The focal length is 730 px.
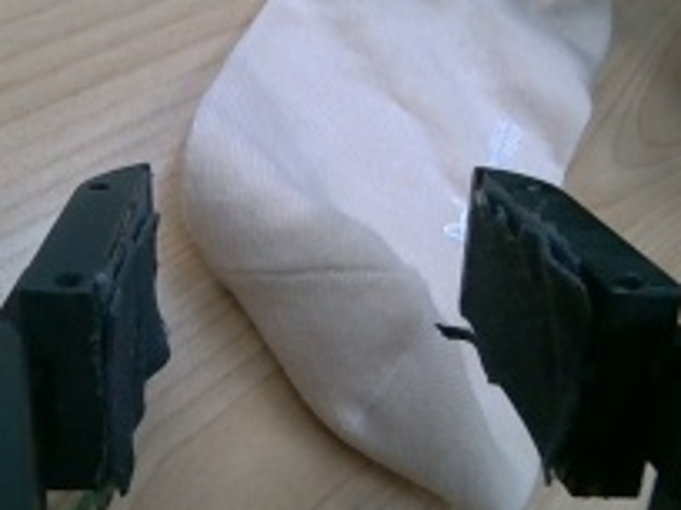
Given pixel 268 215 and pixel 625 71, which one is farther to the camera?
pixel 625 71

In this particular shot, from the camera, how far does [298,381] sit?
0.117m

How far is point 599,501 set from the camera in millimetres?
144

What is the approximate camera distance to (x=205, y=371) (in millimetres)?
122

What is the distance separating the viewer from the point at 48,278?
0.071 metres

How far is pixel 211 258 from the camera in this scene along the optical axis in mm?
118

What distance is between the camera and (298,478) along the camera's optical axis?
4.80 inches

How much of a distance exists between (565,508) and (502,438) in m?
0.024

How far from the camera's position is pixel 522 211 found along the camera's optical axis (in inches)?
3.74

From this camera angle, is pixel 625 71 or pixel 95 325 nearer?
pixel 95 325

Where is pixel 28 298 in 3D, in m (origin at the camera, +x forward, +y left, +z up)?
(0.069, 0.031, -0.004)

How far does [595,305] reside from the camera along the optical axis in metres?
0.078

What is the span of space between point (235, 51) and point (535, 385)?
97mm

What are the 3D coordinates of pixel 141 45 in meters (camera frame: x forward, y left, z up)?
(0.145, 0.042, 0.044)

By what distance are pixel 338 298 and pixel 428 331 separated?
0.019 m

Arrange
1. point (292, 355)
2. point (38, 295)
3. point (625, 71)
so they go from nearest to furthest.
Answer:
point (38, 295) → point (292, 355) → point (625, 71)

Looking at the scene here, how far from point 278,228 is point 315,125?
0.044 m

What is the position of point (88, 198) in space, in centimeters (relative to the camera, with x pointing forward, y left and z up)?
(8.9, 3.2, 0.7)

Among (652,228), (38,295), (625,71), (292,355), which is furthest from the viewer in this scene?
(625,71)

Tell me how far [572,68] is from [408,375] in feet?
0.382

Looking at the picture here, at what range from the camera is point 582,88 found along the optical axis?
198mm

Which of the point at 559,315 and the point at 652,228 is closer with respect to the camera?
the point at 559,315

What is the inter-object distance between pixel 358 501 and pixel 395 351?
2.7 centimetres
